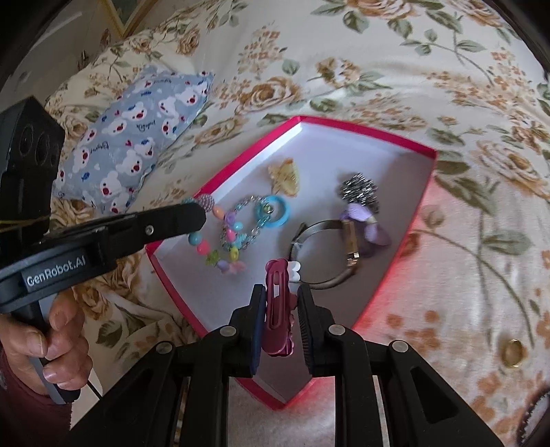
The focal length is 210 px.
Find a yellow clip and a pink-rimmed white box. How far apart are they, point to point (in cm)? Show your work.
Yellow clip: pixel (285, 177), depth ≈ 21.8 cm
Pink-rimmed white box: pixel (241, 162), depth ≈ 26.0 cm
Gap in the image plane ≈ 6.6 cm
Depth gap = 26.0 − 21.8 = 4.2 cm
Distance = √(gap in the image plane² + depth gap²) = √(6.6² + 4.2²) = 7.8 cm
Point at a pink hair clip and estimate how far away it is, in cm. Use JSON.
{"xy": [277, 303], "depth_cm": 11.2}
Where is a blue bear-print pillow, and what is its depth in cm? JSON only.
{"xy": [138, 131], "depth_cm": 42.2}
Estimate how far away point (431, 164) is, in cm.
18.6
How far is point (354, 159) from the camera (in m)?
0.236
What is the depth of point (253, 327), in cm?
8.3
